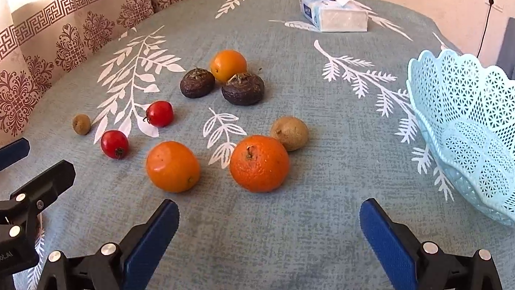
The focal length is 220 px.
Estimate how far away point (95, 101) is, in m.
0.253
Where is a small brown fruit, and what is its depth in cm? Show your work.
Position in the image: (288, 129)
Opposite edges: (276, 120), (305, 145)
Size in the image = sqrt((305 - 276)**2 + (145 - 120)**2) = 38 px
True size ~ 2.8 cm
Depth = focal length * true size / size in the image = 220 * 2.8 / 38 = 16.2 cm
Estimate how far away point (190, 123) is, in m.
0.204
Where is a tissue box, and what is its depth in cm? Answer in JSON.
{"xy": [319, 7], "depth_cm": 30.3}
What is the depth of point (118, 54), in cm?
34.5
